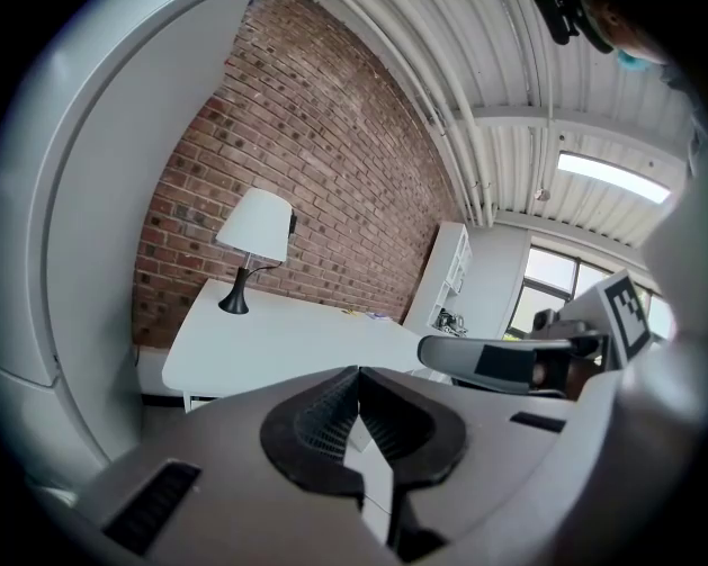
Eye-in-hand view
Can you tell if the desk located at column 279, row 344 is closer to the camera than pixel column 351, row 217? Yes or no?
yes
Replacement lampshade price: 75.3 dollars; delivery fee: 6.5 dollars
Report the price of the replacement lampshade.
The replacement lampshade costs 75.3 dollars.
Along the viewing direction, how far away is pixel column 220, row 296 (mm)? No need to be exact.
512 millimetres
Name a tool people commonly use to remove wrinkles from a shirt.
A clothes iron
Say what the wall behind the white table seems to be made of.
The wall seems to be made of reddish-brown bricks.
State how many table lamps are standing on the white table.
One table lamp
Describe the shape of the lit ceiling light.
The ceiling light is a long, narrow rectangle.
